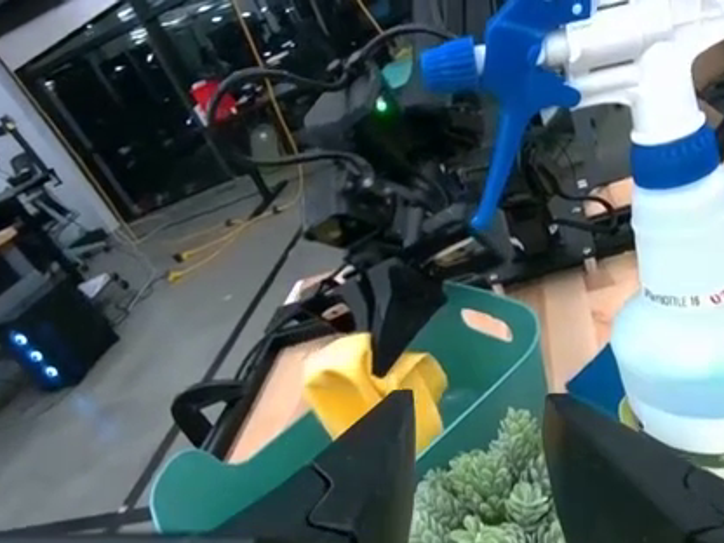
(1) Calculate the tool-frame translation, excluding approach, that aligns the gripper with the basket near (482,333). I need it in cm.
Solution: 3.0 centimetres right and 11.6 centimetres down.
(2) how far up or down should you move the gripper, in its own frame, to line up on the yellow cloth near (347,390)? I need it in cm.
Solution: 12.6 centimetres down.
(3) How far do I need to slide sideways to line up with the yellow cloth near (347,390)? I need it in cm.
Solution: 7.1 centimetres left.
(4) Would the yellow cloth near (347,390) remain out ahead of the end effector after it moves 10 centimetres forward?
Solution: Yes.
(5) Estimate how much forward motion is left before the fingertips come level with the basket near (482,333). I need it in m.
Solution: 0.341 metres.
